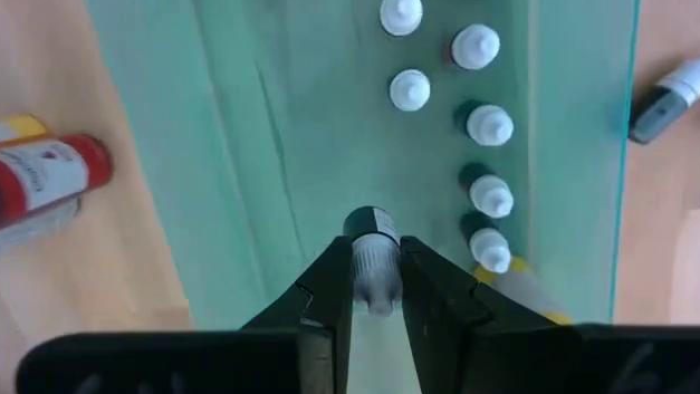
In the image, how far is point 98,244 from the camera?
0.235m

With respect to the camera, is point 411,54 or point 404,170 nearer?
point 411,54

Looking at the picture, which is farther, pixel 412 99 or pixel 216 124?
pixel 216 124

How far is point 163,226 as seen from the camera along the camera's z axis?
0.746 feet

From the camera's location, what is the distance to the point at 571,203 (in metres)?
0.206

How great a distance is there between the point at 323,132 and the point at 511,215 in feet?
0.389

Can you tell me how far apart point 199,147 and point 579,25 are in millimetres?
210

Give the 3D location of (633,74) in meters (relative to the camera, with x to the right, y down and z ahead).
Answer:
(0.143, -0.062, 0.182)

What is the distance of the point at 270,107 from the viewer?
0.652 ft

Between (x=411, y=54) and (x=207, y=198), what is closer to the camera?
(x=411, y=54)

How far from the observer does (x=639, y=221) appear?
0.678 feet

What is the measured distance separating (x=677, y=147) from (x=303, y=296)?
22.5 cm

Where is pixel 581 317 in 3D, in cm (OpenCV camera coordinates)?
(14.6, 7.6, 22.9)

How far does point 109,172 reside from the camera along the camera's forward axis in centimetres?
21.4

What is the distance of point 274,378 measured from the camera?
0.115ft

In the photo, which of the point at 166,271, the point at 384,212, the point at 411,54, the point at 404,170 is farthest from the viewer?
the point at 166,271

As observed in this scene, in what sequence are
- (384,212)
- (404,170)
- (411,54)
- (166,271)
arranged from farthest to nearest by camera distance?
1. (166,271)
2. (404,170)
3. (411,54)
4. (384,212)

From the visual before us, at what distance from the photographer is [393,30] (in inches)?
5.95

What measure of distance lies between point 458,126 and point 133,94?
0.596 feet

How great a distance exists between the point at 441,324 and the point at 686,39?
20.5cm

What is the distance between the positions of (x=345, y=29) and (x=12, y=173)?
0.553ft

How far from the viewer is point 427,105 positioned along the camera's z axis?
19.3cm

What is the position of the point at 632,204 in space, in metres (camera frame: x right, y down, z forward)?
(0.159, 0.004, 0.204)
